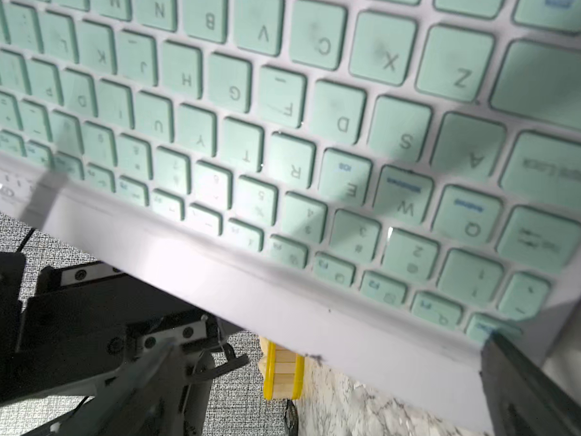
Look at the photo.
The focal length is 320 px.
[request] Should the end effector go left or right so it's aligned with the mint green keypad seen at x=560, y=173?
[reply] Right, as far as I can tell.
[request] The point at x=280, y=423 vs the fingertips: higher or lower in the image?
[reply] In the image, the point at x=280, y=423 appears lower than the fingertips.
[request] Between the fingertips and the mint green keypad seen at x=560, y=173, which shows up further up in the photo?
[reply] In the photo, the mint green keypad seen at x=560, y=173 appears further up.
